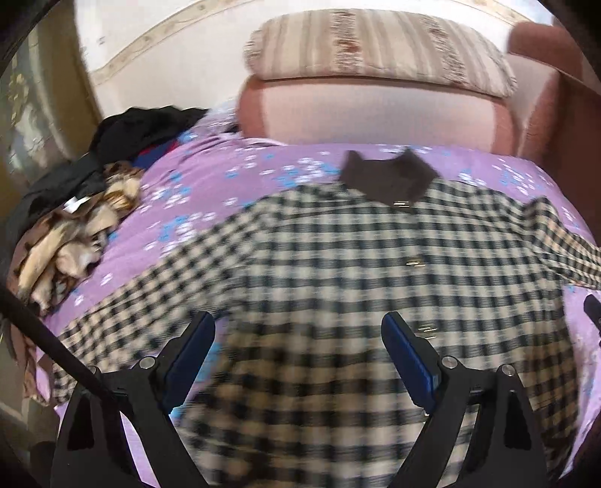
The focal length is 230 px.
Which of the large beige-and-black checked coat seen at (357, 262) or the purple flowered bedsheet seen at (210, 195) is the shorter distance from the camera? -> The large beige-and-black checked coat.
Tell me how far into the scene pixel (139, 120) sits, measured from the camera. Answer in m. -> 0.562 m.
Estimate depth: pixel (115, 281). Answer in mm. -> 295 mm.
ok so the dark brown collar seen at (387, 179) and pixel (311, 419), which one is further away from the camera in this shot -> The dark brown collar seen at (387, 179).
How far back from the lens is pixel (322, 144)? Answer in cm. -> 53.2 cm.
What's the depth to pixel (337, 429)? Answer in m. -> 0.134 m.
